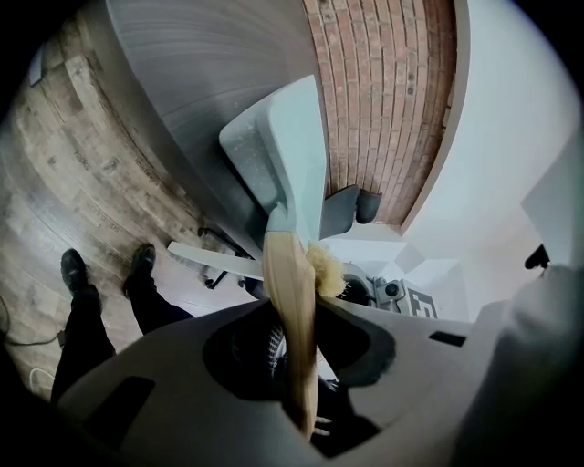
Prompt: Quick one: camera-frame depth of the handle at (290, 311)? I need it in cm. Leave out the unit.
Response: 6.0

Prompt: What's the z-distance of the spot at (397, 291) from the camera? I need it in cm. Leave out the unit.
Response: 14.4

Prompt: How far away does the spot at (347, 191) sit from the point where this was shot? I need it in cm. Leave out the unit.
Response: 78.7

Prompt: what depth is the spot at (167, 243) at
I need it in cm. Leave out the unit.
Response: 58.7

